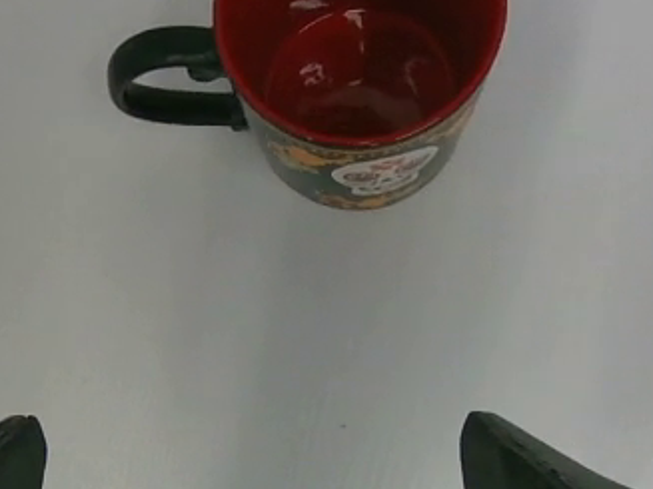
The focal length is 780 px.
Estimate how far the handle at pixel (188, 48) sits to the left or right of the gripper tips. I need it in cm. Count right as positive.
-2.4
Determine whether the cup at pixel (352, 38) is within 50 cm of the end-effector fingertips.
Yes.
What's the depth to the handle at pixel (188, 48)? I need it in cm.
29.1
